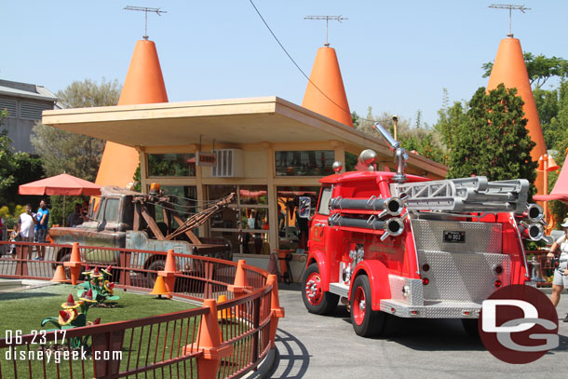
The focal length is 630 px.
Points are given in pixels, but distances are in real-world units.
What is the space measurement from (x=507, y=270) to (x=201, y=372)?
5.12 metres

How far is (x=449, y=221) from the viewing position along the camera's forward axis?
29.4 ft

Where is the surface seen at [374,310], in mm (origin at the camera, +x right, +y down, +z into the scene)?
(1321, 1762, 9117)

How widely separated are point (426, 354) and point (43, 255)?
411 inches

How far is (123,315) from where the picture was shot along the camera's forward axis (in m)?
10.4

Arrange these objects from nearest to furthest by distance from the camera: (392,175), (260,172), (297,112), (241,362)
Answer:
(241,362) < (392,175) < (297,112) < (260,172)

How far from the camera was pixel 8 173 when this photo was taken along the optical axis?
33.4 meters

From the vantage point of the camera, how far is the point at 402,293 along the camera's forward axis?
872 cm

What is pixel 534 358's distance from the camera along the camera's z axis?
8188 millimetres

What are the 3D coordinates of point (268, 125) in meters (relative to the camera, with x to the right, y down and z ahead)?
(-0.36, -1.50, 14.61)

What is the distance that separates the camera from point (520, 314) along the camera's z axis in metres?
8.98

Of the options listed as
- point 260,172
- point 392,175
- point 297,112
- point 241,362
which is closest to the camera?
point 241,362

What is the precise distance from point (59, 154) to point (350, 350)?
34.9m

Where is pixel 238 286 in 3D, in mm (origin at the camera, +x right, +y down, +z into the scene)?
(-726, 1557, 10070)

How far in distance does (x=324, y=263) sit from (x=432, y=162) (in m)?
11.3

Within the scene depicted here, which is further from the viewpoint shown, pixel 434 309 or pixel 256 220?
pixel 256 220

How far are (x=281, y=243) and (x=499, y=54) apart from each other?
15.2 m

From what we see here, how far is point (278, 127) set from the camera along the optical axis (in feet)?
48.5

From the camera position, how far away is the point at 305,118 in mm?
14039

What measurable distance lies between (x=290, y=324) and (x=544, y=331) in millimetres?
4014

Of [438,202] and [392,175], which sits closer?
[438,202]

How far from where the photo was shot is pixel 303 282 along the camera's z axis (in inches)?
483

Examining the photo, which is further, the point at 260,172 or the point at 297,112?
the point at 260,172
